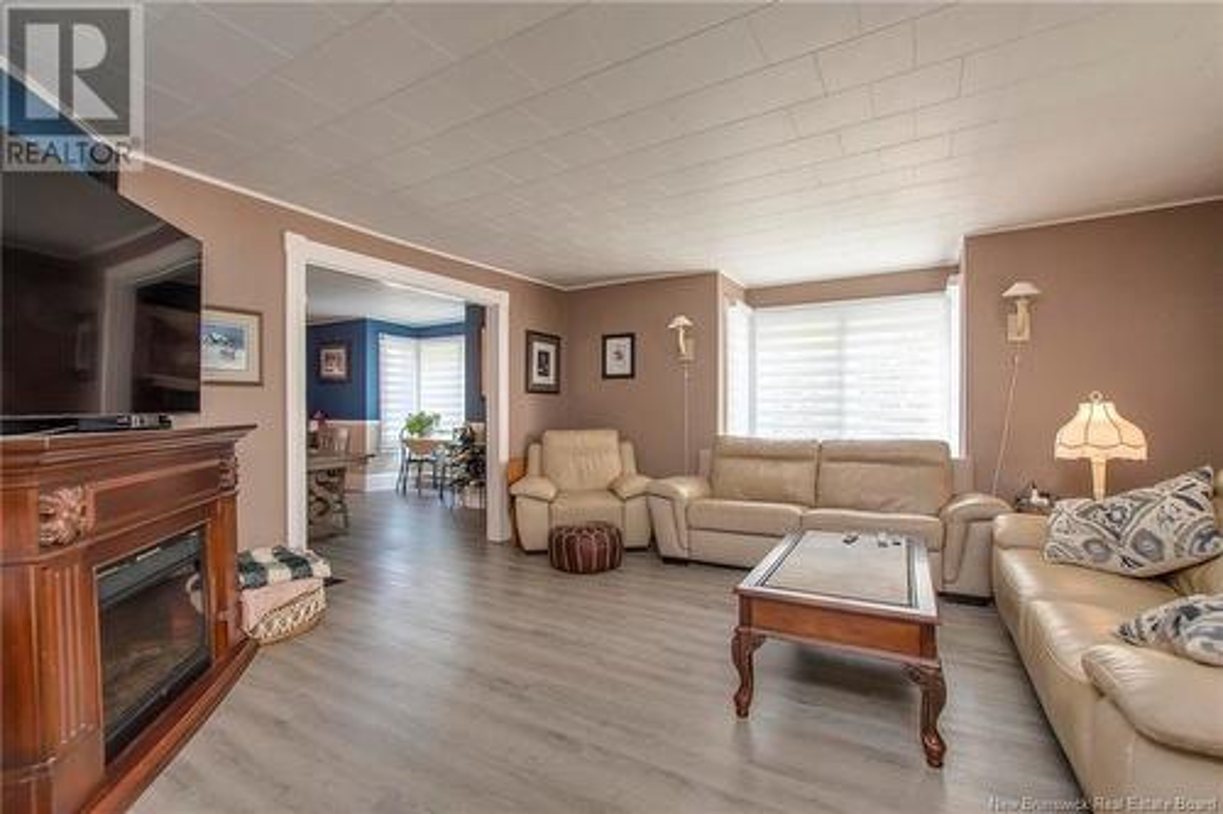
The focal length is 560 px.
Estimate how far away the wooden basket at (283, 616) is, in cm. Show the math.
Edges: (250, 637), (326, 596)
True size ~ 42.5 cm
Apparent size = sqrt((326 - 250)**2 + (637 - 596)**2) = 86 px
Depth = focal length * true size / apparent size = 560 * 42.5 / 86 = 276.7 cm
